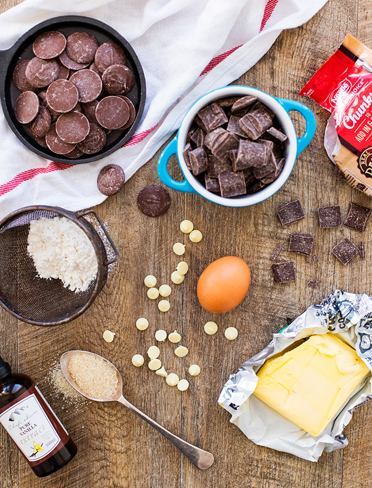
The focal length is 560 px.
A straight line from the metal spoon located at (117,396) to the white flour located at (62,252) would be 15 centimeters long.
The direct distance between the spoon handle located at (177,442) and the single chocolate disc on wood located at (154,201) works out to 23 centimeters.
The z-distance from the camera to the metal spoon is 54 centimeters.
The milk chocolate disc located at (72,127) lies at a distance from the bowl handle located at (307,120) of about 21 centimeters.
